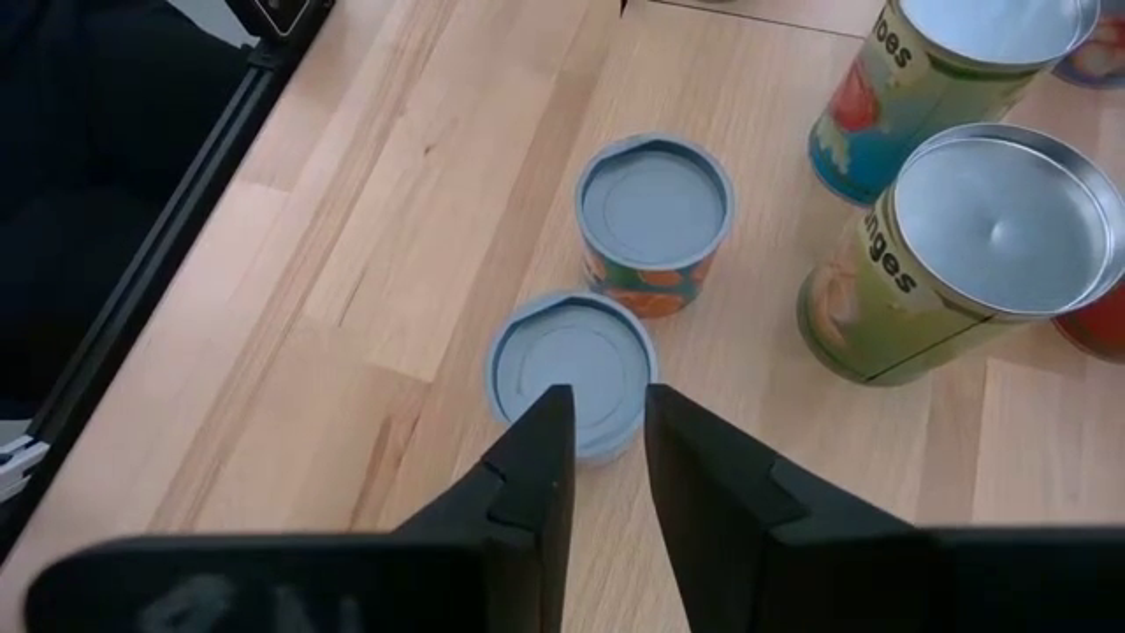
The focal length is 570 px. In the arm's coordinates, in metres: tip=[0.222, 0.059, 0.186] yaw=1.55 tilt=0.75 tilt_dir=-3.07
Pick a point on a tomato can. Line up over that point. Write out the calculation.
Tomato can: pixel (1092, 67)
Where the gripper would land: (612, 489)
Offset right in the image ≈ 0.300 m
Offset up in the image ≈ 0.245 m
Image right, in the arm's axes = (cos(yaw), sin(yaw)) = (cos(1.55), sin(1.55)) = (0.021, 1.000)
Image up, in the arm's axes = (-sin(yaw), cos(yaw)) = (-1.000, 0.021)
Move = offset right * image right + offset up * image up = 0.300 * (0.021, 1.000) + 0.245 * (-1.000, 0.021) = (-0.239, 0.305) m
New position = tip + move = (0.222, 0.059) + (-0.239, 0.305) = (-0.017, 0.364) m
Length of the move = sqrt((-0.239)^2 + 0.305^2) = 0.387 m
Lined up before the move (within 0.02 m)? 0.387 >= 0.02, so no
